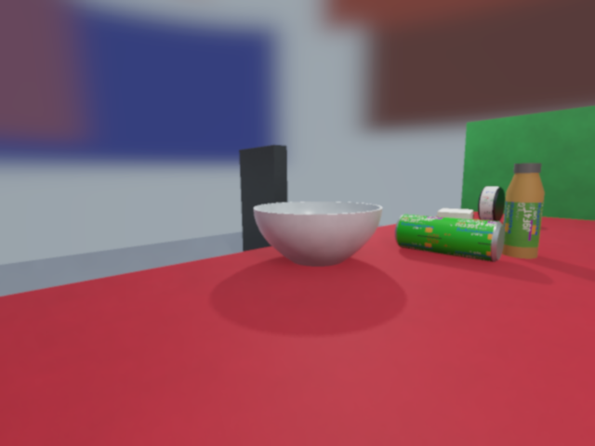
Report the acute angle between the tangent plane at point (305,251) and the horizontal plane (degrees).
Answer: 49 deg.
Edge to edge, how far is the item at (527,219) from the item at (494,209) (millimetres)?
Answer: 259 mm.
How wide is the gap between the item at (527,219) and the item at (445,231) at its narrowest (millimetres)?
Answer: 19 mm.
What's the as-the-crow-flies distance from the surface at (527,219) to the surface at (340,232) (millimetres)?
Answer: 268 mm.
